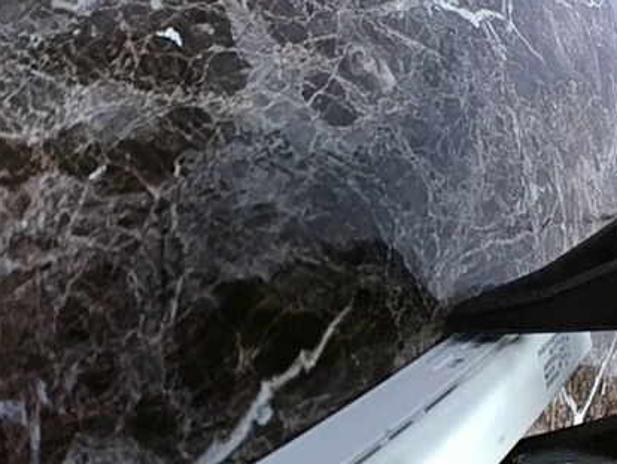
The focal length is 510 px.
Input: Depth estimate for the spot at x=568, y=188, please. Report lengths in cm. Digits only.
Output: 26.2
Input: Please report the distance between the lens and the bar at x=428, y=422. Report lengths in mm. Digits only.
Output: 104
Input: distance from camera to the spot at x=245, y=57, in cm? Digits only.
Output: 11.6
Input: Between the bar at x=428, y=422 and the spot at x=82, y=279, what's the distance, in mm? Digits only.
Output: 76
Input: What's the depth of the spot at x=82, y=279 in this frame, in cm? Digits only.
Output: 8.5
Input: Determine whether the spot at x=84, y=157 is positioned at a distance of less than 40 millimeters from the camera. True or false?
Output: false
